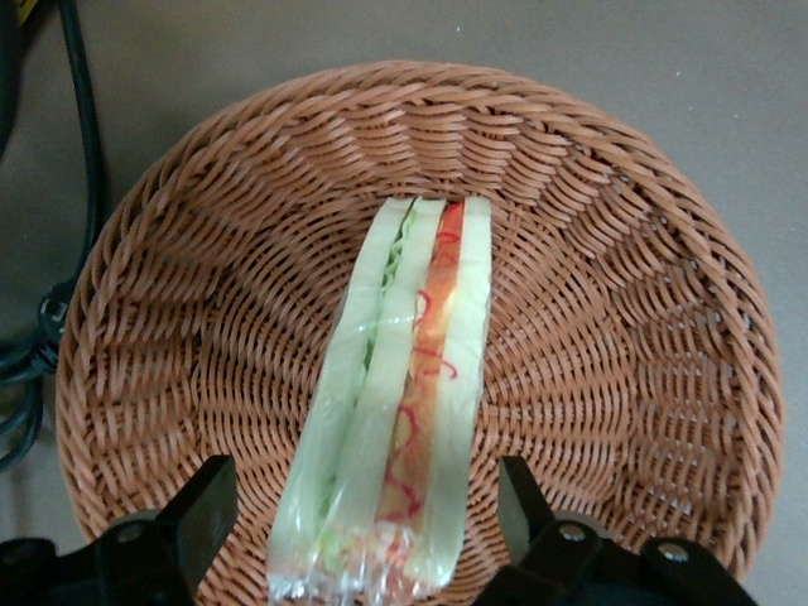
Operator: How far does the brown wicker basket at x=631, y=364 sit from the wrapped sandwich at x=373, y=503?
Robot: approx. 15.5 centimeters
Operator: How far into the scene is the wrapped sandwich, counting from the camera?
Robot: approx. 12.7 centimeters
